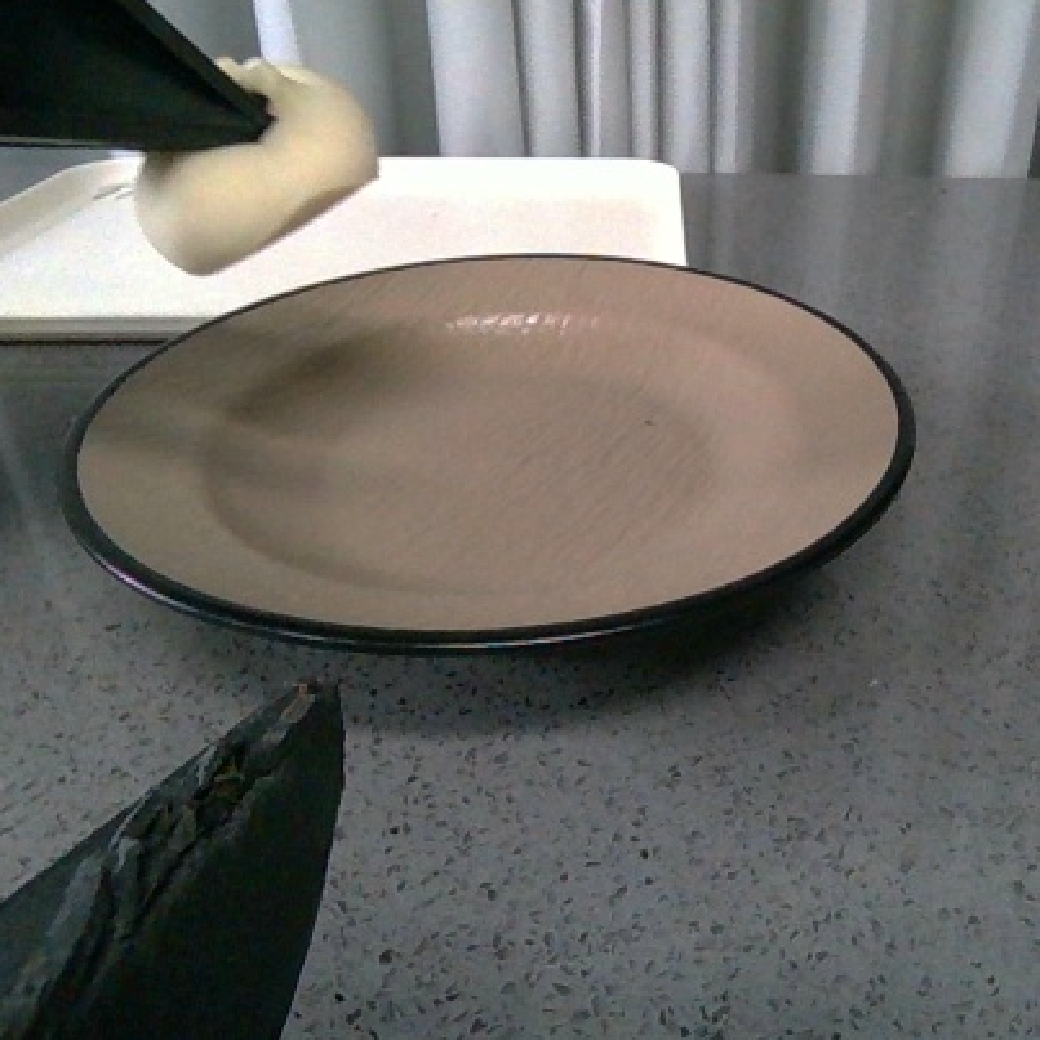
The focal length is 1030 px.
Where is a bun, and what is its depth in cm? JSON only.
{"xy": [254, 163], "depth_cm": 25.2}
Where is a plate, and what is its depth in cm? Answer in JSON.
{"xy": [501, 442], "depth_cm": 32.1}
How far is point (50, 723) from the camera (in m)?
0.242
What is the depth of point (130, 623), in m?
0.275
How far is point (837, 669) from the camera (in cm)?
26.0
